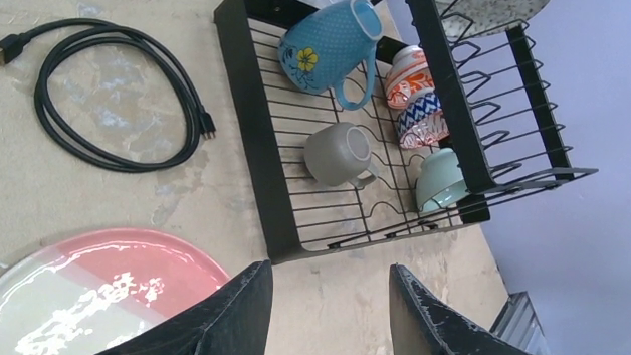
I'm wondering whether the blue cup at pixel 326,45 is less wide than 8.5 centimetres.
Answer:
no
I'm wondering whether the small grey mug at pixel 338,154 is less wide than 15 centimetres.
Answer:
yes
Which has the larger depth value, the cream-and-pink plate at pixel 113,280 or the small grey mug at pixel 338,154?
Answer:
small grey mug
